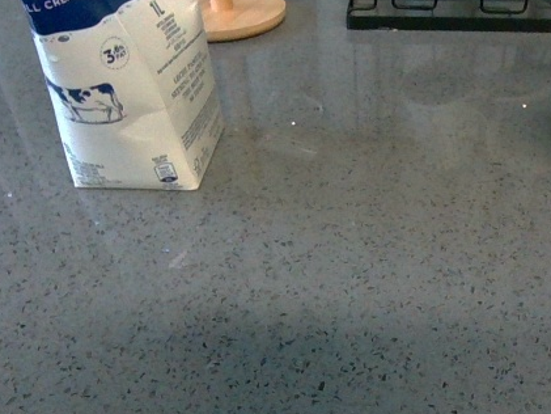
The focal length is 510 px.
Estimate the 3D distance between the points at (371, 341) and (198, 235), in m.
0.110
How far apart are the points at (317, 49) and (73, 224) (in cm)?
26.7
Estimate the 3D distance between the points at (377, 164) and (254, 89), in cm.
14.5
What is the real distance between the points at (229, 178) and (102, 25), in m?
0.115
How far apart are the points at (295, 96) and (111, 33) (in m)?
0.180
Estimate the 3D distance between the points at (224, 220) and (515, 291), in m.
0.154
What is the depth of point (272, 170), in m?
0.316
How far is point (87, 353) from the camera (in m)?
0.214
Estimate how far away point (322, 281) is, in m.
0.245
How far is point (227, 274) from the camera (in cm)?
24.7
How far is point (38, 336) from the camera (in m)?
0.220
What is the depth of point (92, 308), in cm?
23.2
